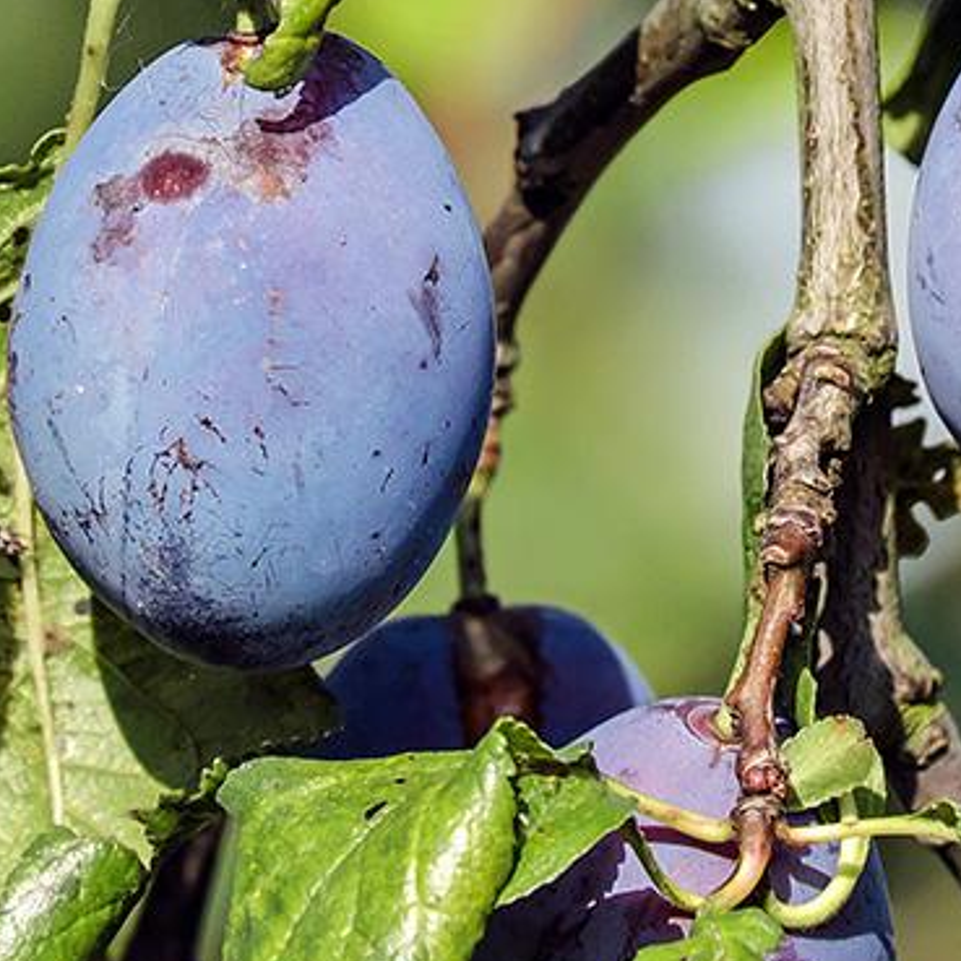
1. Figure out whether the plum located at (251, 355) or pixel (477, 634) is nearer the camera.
the plum located at (251, 355)
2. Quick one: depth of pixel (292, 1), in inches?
13.6 in
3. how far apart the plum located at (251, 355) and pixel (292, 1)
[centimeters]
2.6 cm
